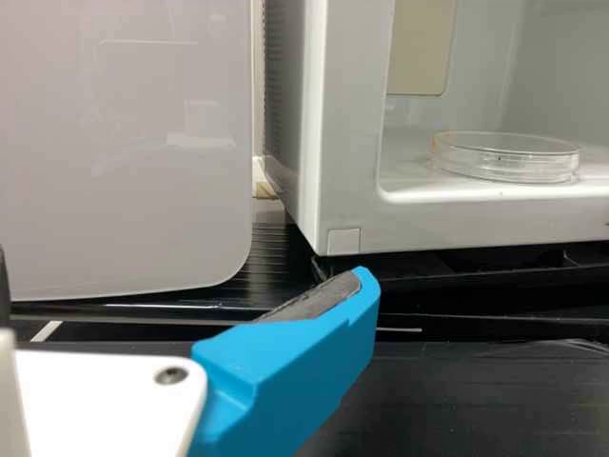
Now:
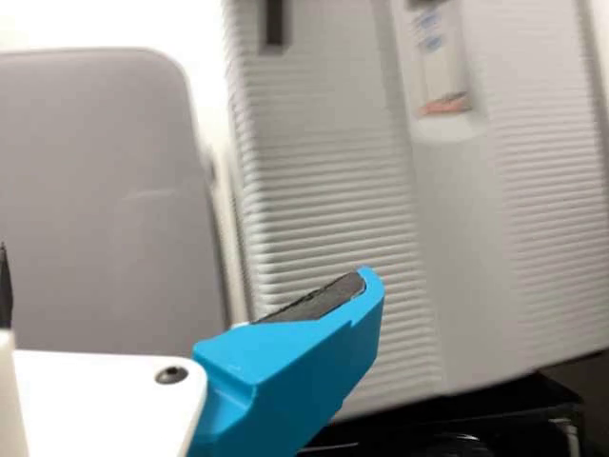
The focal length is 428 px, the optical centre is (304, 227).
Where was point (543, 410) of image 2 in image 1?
out of view
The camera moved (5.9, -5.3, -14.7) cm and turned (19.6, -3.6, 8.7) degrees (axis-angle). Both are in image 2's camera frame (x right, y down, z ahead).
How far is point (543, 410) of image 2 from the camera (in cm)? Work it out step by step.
In image 1: out of view, so can't triangulate
Depth by eye: about 38.1 cm
